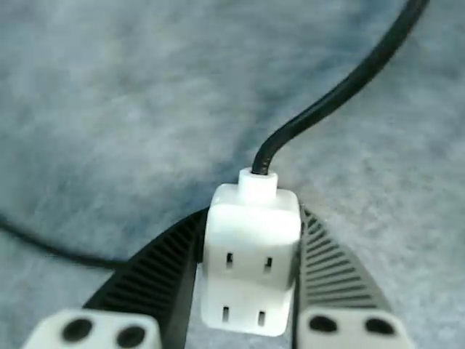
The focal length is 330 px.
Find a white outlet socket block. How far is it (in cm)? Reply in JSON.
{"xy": [251, 255], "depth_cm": 11.2}
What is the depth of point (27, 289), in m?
0.155
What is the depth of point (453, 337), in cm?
17.4
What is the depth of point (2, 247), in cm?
14.4
